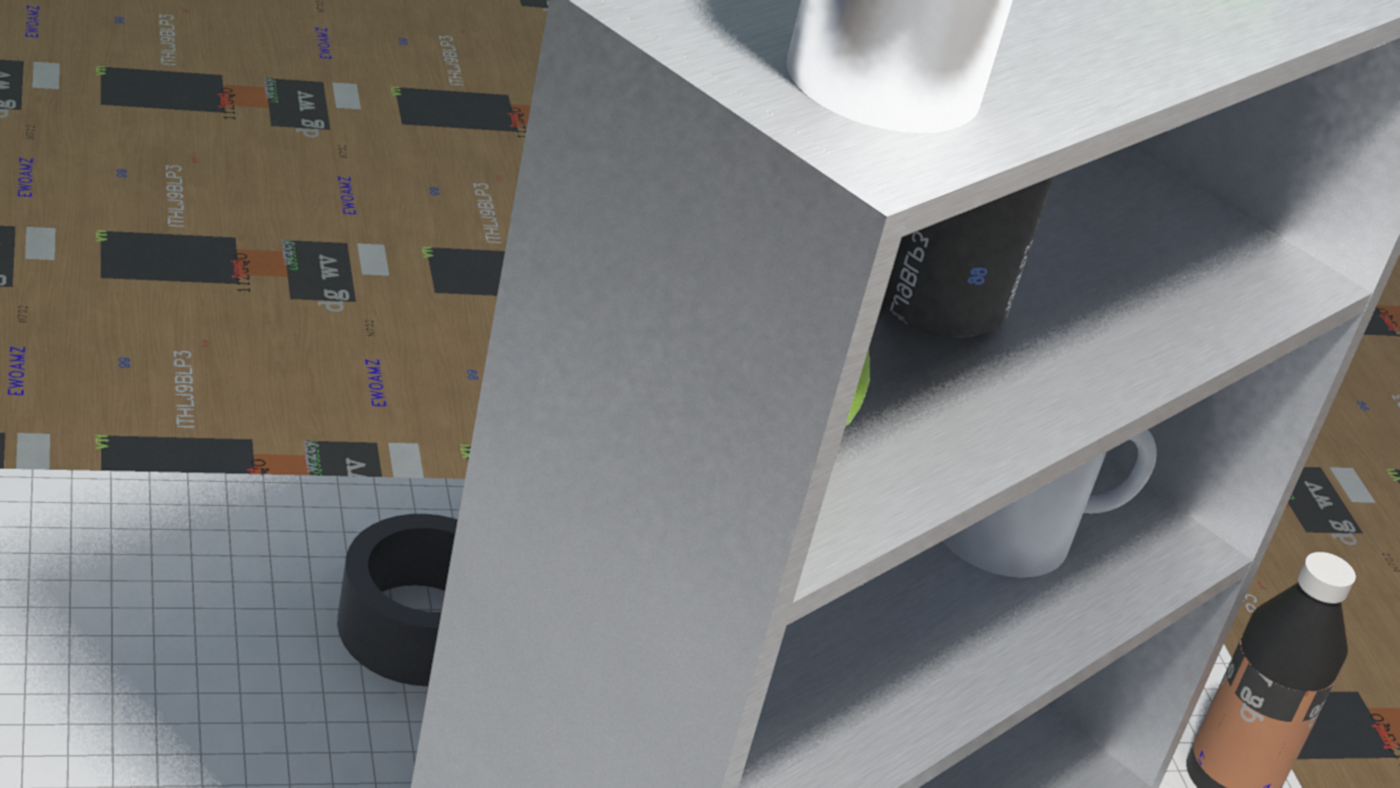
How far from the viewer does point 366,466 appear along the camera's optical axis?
2.50 metres

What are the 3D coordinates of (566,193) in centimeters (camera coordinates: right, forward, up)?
(-5.3, 90.0, 7.9)

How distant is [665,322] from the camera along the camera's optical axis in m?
0.88

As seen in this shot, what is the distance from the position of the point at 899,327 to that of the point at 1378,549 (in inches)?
72.51

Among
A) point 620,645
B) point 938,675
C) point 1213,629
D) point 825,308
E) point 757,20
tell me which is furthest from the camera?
point 1213,629

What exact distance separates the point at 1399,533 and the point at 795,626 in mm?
1805

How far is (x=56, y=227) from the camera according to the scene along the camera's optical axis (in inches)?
108.10

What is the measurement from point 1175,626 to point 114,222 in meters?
1.77

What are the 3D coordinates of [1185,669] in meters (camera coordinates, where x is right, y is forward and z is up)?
(0.288, 1.354, -0.163)

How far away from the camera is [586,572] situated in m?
0.97

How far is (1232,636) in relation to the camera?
2563mm

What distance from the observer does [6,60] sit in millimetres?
3026

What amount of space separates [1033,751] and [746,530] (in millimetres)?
579

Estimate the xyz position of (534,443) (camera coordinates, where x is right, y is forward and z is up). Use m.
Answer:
(-0.070, 0.966, -0.021)

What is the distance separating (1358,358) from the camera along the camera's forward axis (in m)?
3.10

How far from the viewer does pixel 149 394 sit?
2528 mm

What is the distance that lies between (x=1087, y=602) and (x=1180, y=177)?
237mm

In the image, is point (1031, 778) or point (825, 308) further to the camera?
point (1031, 778)

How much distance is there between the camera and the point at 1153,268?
1.16 metres

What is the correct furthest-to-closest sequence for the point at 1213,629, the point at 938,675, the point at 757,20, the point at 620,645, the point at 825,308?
the point at 1213,629 → the point at 938,675 → the point at 620,645 → the point at 757,20 → the point at 825,308

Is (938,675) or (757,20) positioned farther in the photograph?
(938,675)

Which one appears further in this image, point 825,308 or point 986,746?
point 986,746

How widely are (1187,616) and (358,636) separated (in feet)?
1.61
